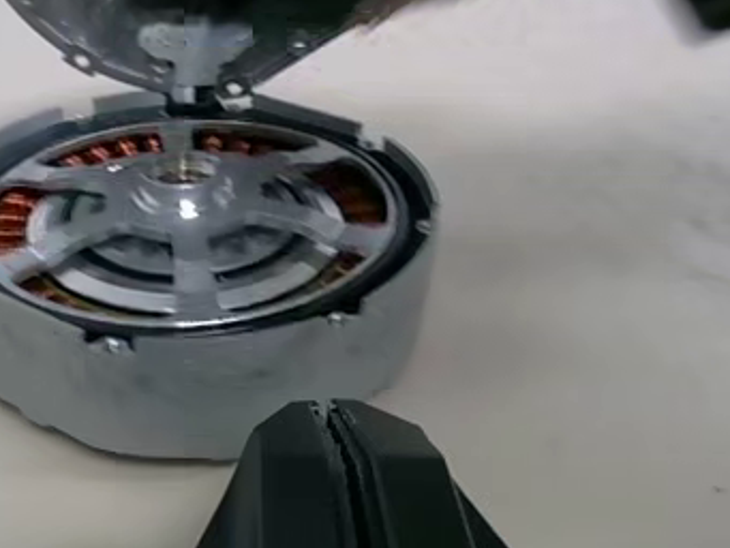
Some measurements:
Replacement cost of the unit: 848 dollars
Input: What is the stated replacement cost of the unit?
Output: The stated replacement cost of the unit is 848 dollars.
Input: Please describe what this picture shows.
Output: The picture shows a round grey metal device with copper windings and a spoked metal part inside, its cover raised, resting on a pale surface in front of a black gripper.
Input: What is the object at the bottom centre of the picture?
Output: A black gripper
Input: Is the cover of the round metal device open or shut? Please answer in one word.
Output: Open
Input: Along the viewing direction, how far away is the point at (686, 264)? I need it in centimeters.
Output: 20.7 cm or so.
